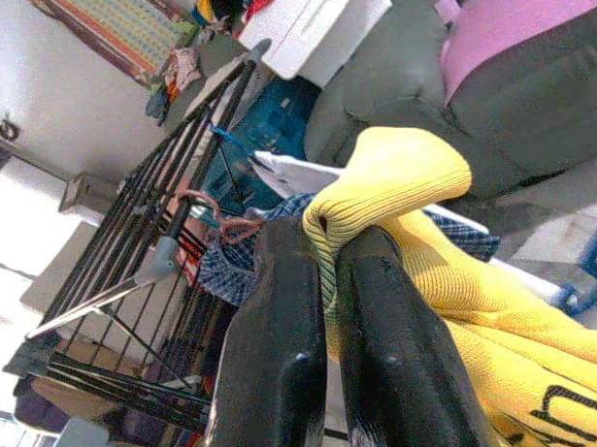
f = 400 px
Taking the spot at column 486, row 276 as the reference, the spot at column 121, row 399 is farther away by 35.4 inches.
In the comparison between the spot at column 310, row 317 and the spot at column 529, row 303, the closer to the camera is the spot at column 310, row 317.
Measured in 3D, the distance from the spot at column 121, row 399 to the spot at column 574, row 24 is 50.1 inches.
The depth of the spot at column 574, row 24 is 26.1 inches.
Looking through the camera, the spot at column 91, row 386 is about 38.6 inches away.
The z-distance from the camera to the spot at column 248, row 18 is 42.0 inches.
